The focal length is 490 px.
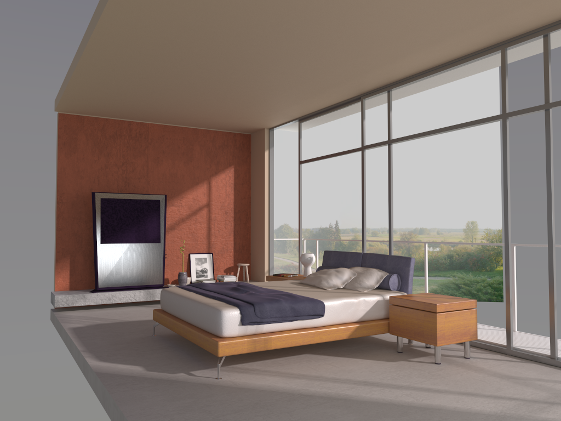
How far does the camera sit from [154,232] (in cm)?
815

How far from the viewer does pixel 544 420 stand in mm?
3176

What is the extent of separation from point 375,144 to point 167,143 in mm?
3973

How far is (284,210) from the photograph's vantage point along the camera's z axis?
26.2 meters

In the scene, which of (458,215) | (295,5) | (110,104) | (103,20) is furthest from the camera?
(458,215)

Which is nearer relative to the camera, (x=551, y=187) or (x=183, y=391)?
(x=183, y=391)

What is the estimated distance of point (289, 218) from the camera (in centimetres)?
2609

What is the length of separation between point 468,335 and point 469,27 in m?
2.93

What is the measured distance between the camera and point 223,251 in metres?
9.24

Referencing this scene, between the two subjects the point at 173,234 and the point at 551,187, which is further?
the point at 173,234

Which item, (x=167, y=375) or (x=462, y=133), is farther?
(x=462, y=133)

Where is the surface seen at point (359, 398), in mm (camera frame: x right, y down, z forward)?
(585, 1387, 3592)

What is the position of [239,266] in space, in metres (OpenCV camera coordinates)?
(-0.78, 1.05, 9.13)

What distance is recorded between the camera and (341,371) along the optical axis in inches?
168

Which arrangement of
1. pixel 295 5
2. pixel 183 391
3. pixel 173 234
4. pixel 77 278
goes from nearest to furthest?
pixel 183 391, pixel 295 5, pixel 77 278, pixel 173 234

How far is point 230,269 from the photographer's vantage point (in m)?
9.30

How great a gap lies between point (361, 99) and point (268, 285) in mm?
2961

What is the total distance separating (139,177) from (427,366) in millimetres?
5907

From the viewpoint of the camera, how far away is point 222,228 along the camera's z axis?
9.24m

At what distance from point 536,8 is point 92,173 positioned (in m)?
6.70

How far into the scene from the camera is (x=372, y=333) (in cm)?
490

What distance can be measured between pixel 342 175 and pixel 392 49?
20.7 meters

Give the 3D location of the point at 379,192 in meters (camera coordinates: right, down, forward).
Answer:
(5.17, -0.96, 25.38)
